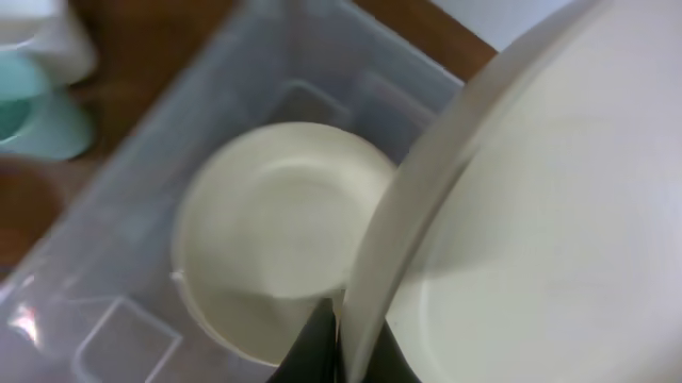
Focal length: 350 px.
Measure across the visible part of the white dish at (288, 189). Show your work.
Actual size: about 19.6 cm
Opposite edges: (220, 341), (316, 124)
Apparent size = sqrt((316 - 220)^2 + (341 - 124)^2) = 237 px
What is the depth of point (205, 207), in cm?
29.6
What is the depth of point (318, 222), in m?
0.336
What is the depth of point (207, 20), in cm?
38.4
